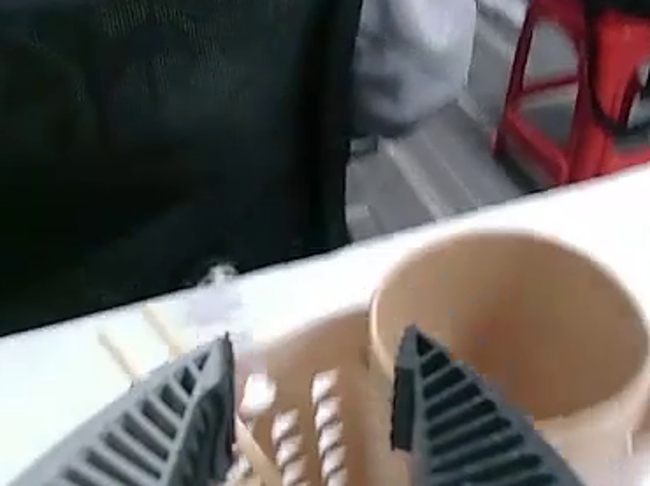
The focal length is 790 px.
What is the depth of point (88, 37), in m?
0.55
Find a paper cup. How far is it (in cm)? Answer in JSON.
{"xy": [520, 306], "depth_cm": 24.9}
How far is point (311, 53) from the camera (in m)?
0.66
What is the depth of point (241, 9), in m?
0.57
